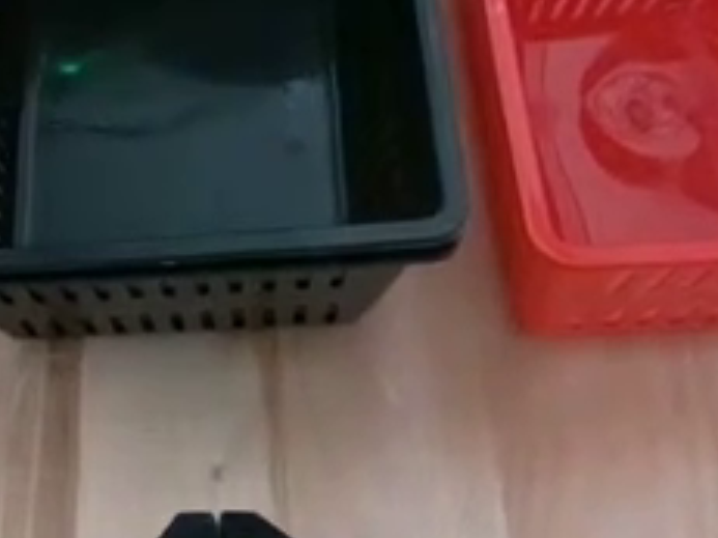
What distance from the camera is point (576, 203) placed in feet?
0.846

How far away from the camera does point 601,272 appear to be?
0.196m

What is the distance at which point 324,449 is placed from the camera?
0.747 ft

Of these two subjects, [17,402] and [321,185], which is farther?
[321,185]

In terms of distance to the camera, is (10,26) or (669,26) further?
(669,26)

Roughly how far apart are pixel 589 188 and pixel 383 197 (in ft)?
0.190

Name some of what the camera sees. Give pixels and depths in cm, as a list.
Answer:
- black basket (172, 63): 27.2 cm

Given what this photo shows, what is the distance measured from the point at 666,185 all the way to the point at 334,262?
104mm

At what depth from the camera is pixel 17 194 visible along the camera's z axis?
24.7 cm

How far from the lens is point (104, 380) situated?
0.232 metres

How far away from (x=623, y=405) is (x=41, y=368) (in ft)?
0.432

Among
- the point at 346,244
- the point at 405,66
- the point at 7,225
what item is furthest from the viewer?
the point at 7,225

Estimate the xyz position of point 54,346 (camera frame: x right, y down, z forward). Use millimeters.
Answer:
(-73, 18, 235)

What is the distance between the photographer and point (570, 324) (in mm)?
233

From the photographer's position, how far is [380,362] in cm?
23.9

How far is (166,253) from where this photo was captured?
7.26 inches

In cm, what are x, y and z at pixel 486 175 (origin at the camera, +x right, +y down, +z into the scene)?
(2.9, -2.2, 26.5)

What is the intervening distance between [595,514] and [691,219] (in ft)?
0.244
